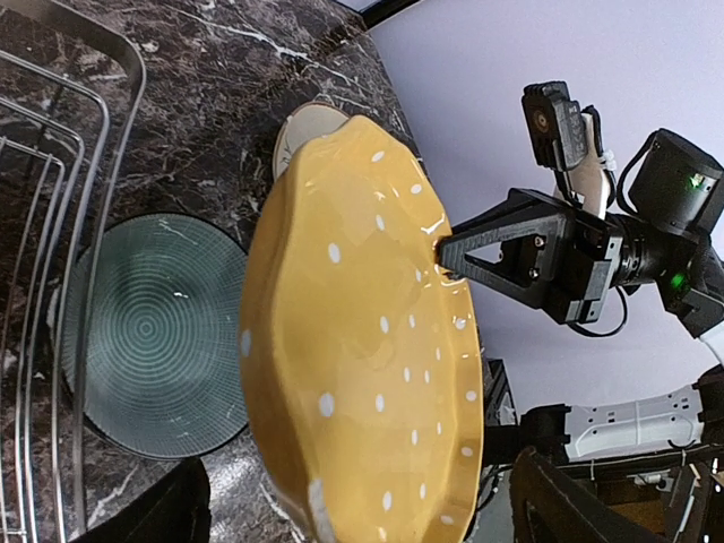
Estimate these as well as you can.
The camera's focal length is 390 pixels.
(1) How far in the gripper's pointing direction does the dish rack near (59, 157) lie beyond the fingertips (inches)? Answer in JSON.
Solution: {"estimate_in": 5.3}
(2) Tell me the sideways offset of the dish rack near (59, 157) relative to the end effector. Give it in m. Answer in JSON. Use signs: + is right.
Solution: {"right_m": -0.186}
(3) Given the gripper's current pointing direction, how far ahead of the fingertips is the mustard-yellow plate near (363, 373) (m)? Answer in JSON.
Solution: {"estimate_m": 0.044}
